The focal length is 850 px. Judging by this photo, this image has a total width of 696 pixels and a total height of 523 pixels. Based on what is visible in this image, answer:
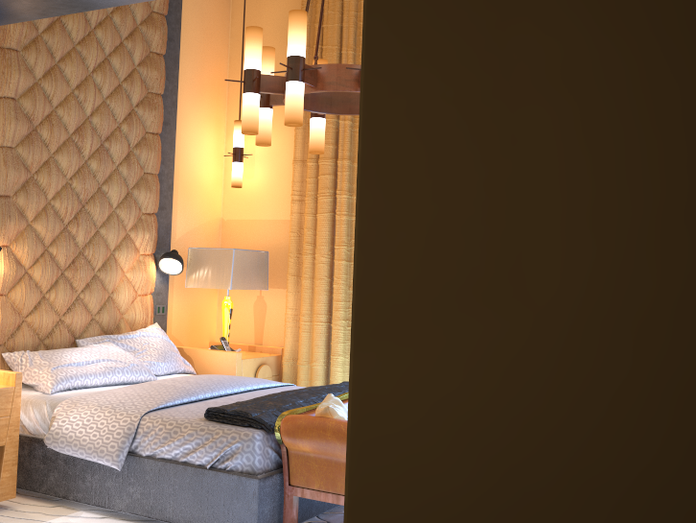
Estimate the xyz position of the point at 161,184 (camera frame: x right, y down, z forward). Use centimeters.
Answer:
(-138, -57, 622)

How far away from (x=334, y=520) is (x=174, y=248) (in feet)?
9.22

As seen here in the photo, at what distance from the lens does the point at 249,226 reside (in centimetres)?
686

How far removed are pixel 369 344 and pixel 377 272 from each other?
0.09 m

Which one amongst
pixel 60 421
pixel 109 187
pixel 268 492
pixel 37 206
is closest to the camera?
pixel 268 492

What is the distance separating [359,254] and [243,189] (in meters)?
5.97

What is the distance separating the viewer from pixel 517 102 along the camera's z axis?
94 cm

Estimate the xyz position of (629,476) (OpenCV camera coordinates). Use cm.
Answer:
(28, 21, 87)

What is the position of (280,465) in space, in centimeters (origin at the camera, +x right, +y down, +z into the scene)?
(-32, 97, 405)

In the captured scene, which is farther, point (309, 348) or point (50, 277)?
point (309, 348)

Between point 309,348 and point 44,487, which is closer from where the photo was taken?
point 44,487

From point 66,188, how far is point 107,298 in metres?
0.84

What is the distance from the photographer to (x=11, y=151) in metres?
4.95

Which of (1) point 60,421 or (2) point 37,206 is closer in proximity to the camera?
(1) point 60,421

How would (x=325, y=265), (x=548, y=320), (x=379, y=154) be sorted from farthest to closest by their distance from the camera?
1. (x=325, y=265)
2. (x=379, y=154)
3. (x=548, y=320)

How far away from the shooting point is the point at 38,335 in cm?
520

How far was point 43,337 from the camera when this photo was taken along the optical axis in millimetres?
5232

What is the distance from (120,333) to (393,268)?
16.8 feet

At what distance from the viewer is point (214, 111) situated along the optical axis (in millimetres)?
6862

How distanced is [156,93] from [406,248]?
5.46m

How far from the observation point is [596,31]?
0.90 meters

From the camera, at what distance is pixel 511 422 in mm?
929

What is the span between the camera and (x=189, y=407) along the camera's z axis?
4418mm
